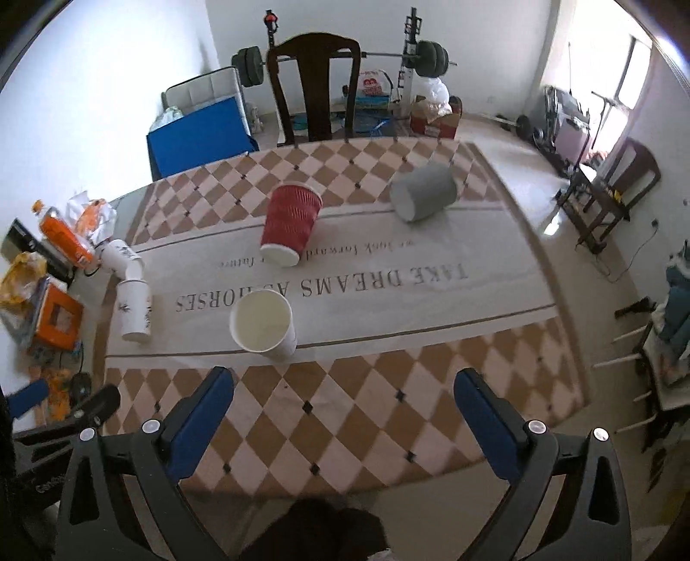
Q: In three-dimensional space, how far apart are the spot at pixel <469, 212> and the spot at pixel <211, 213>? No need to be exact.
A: approximately 51 centimetres
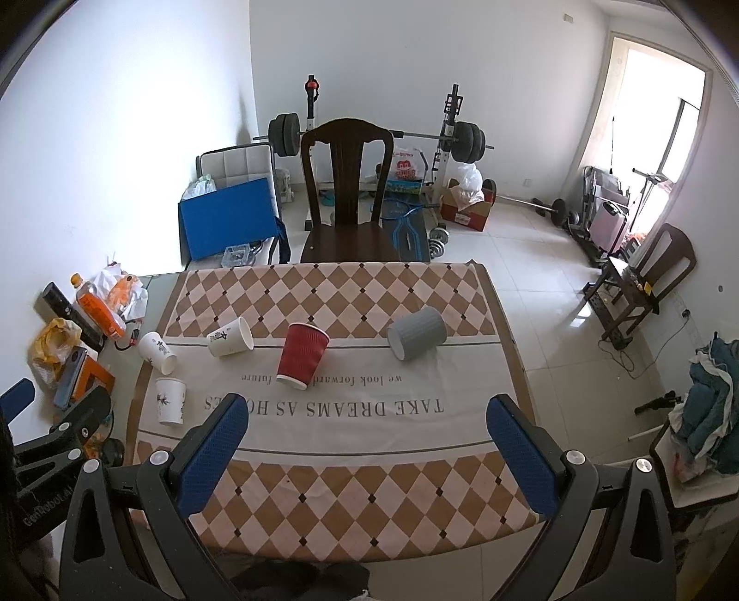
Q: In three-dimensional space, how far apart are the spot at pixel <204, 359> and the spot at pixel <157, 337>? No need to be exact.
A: approximately 13 centimetres
